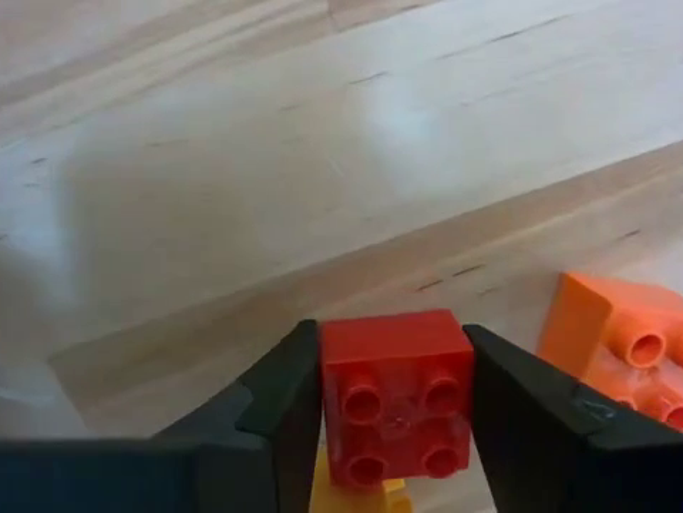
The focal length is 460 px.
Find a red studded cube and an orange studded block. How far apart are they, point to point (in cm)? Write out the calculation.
Red studded cube: at (394, 406), depth ~ 8.9 cm
Orange studded block: at (633, 349), depth ~ 10.2 cm
Difference across the image ~ 5.5 cm
Depth difference = 10.2 - 8.9 = 1.3 cm
Total distance = sqrt(difference across the image**2 + depth difference**2) = sqrt(5.5**2 + 1.3**2) = 5.7 cm
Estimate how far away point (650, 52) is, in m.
0.10
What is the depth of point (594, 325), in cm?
10.4
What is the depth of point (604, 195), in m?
0.11
